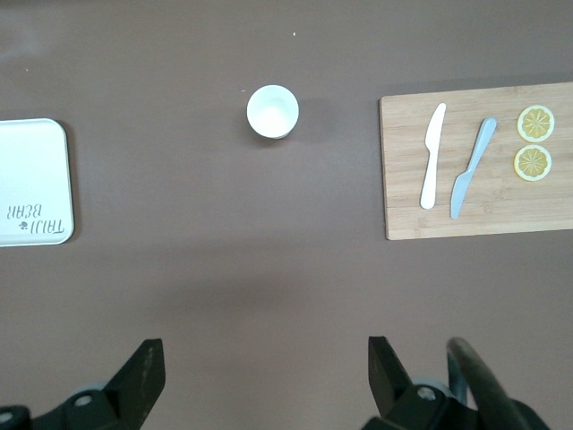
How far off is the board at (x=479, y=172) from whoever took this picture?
approx. 22.4 inches
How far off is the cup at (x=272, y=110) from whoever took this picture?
approx. 21.6 inches
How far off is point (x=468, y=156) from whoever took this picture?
approx. 22.3 inches
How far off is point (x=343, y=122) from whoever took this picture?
approx. 23.1 inches
